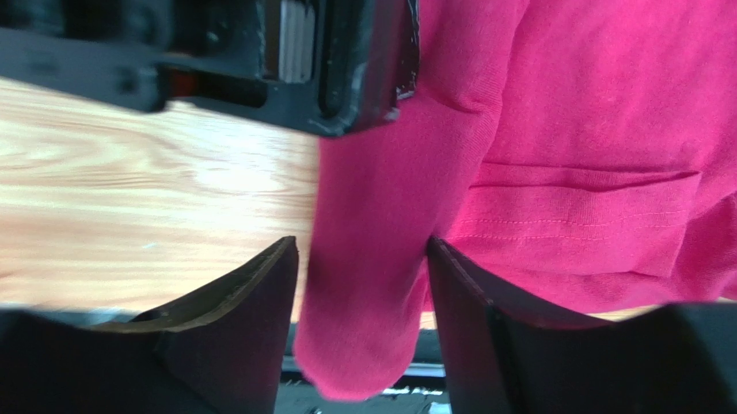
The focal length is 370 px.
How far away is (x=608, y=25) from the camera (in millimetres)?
145

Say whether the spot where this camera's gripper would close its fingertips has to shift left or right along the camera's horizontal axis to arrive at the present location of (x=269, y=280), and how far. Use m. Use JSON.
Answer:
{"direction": "left", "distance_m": 0.026}

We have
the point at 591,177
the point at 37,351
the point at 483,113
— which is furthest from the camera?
the point at 591,177

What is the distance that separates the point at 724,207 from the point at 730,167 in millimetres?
21

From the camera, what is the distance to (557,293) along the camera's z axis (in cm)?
18.0

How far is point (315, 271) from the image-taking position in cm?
15.4

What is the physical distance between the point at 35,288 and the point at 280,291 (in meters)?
0.15

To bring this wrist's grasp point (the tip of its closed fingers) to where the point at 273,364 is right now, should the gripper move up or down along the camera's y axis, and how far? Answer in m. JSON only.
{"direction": "down", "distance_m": 0.030}

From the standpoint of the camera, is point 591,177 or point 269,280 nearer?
point 269,280

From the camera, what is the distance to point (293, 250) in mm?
138

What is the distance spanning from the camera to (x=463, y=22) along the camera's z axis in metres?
0.13

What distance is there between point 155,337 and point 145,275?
154 millimetres

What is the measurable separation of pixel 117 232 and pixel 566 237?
20.8 centimetres

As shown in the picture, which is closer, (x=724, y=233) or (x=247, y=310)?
(x=247, y=310)

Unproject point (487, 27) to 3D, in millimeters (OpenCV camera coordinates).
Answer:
(45, -65, 134)

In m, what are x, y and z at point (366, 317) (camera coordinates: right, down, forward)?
(0.001, 0.046, 0.152)

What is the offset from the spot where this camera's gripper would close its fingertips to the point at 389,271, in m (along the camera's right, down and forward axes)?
(0.011, 0.009, 0.001)

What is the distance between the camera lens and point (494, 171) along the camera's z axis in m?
0.16

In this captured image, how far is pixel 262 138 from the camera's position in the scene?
16.1 centimetres

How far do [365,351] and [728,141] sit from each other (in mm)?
184

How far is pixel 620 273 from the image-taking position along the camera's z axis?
0.18 m

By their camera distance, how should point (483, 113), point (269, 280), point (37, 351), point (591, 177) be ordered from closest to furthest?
1. point (37, 351)
2. point (269, 280)
3. point (483, 113)
4. point (591, 177)

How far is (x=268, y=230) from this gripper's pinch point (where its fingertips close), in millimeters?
52

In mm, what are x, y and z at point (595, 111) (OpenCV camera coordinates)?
(99, -40, 157)

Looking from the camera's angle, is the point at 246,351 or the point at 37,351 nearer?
the point at 37,351

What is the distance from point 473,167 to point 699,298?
0.14 m

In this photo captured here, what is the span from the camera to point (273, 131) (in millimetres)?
160
